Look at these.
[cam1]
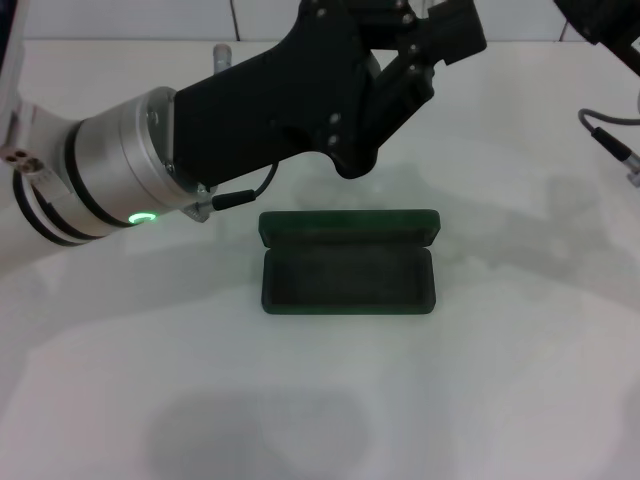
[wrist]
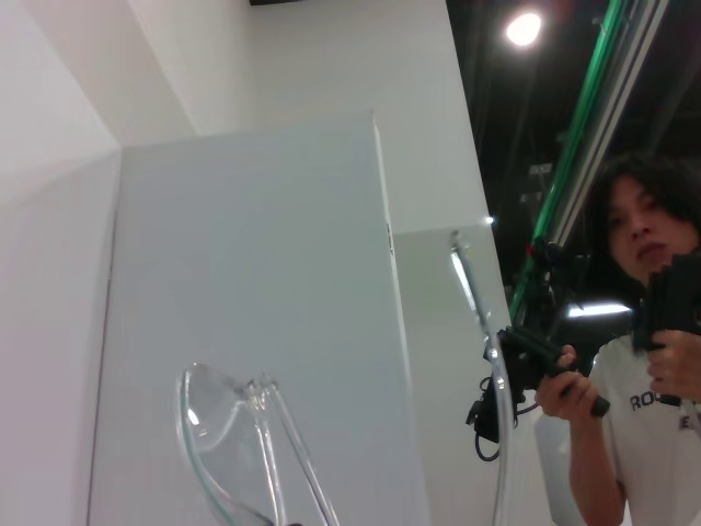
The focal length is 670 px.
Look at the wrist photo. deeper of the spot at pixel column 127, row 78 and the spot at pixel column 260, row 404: The spot at pixel column 127, row 78.
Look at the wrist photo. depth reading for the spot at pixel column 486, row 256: 215.2 cm.
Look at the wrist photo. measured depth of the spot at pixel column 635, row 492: 103.1 cm.
